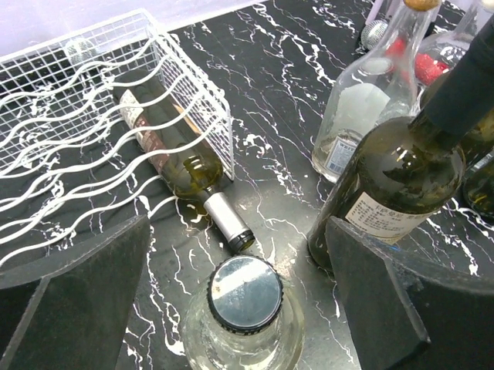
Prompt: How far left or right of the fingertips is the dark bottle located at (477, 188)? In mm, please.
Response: right 307 mm

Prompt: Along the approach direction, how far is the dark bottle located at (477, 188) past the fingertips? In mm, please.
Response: 166 mm

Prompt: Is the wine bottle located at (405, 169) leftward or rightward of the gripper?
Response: right

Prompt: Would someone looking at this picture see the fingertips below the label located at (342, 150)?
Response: yes

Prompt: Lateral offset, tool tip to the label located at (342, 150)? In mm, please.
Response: right 123 mm

